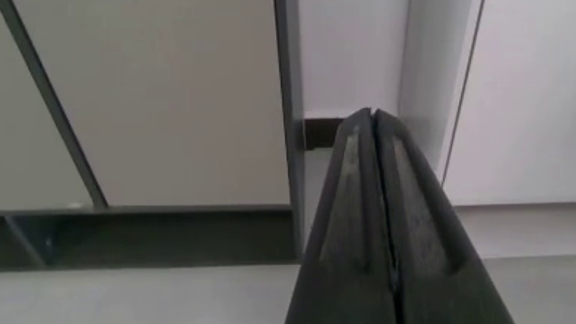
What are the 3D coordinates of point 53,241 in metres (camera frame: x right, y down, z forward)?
(-0.259, 0.088, 0.557)

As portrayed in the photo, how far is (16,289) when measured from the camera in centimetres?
55.3

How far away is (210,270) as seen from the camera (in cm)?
55.3

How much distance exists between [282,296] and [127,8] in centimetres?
33.1

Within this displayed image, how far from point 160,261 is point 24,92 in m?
0.234

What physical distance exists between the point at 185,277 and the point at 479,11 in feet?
1.334

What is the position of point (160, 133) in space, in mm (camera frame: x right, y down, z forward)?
(-107, -24, 413)

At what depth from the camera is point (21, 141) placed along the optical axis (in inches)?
16.63

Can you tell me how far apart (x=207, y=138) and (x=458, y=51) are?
0.712 ft

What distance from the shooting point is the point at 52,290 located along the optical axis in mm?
548

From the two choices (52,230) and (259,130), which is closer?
(259,130)

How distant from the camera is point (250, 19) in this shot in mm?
336

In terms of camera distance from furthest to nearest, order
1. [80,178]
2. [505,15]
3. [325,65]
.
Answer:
[325,65] → [80,178] → [505,15]

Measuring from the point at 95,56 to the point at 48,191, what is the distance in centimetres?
16.6

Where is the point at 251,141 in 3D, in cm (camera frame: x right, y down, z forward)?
(-3.1, -1.8, 41.5)

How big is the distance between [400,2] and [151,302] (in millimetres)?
430

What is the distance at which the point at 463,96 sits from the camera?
38.0 centimetres

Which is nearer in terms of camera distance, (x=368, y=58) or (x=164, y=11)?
(x=164, y=11)

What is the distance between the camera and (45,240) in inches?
21.46

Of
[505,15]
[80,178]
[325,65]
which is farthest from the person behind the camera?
[325,65]

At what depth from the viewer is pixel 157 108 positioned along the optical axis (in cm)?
39.4

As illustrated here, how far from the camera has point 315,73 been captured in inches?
23.95

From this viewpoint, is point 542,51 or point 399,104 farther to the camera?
point 399,104
